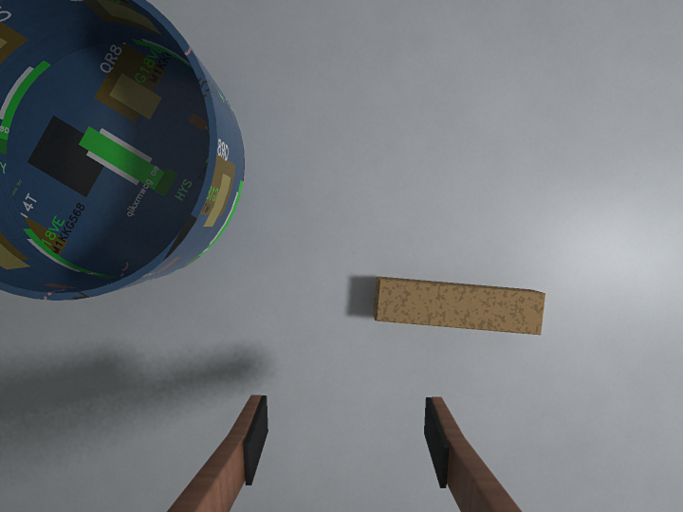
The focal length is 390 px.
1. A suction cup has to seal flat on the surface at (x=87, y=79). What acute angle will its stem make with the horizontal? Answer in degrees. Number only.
90
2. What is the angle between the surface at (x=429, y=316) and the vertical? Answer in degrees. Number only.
90
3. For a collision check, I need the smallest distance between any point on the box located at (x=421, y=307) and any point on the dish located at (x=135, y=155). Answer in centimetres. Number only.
8.7
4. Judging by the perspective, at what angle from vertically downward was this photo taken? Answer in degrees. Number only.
3
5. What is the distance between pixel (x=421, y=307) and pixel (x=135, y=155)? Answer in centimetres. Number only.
17.7
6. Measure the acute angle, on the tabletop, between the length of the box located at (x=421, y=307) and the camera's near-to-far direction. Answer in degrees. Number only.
83
